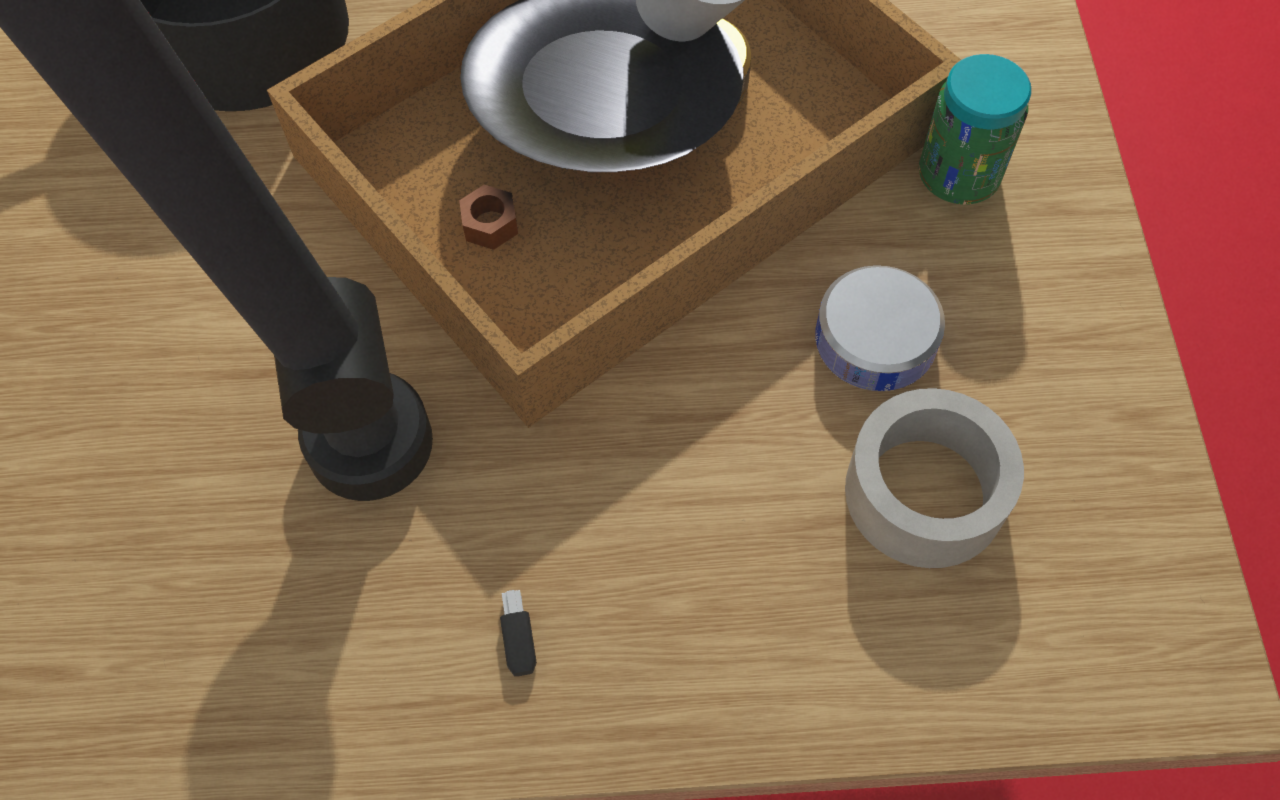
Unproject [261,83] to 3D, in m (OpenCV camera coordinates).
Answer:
(-0.289, -0.242, 0.979)

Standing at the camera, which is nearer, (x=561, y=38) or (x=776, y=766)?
(x=776, y=766)

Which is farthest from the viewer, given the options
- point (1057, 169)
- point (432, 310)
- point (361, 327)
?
point (1057, 169)

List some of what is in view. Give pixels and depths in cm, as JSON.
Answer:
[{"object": "plug", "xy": [517, 635], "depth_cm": 79.1}, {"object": "jar", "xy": [975, 128], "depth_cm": 87.7}]

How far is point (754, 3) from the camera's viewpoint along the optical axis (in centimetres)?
104.3

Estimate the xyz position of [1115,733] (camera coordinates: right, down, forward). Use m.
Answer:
(0.287, 0.201, 0.772)

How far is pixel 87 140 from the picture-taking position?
98.9 cm

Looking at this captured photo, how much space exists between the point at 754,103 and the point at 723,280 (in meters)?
0.171

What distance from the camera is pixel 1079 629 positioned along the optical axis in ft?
2.632

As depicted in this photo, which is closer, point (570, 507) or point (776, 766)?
point (776, 766)

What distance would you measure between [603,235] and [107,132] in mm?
456

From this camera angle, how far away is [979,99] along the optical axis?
0.869 m

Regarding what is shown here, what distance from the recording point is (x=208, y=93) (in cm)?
98.3

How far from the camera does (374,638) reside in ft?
2.639

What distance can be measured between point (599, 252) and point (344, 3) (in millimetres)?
309

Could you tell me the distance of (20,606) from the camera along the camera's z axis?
81.7cm

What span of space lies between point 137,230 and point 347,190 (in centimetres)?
17.9

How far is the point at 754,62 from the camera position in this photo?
101.4 centimetres
